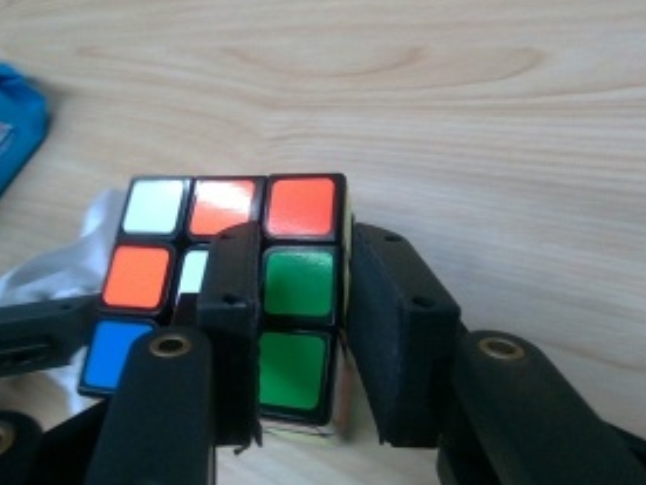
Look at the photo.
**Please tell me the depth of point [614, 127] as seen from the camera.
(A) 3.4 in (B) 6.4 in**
B

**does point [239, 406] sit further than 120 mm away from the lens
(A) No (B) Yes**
A

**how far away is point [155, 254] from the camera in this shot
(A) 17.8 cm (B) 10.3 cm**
B

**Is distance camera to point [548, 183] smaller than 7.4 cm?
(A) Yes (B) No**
B

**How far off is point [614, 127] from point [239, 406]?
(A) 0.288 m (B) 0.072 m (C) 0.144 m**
C

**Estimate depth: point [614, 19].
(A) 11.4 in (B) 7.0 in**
B

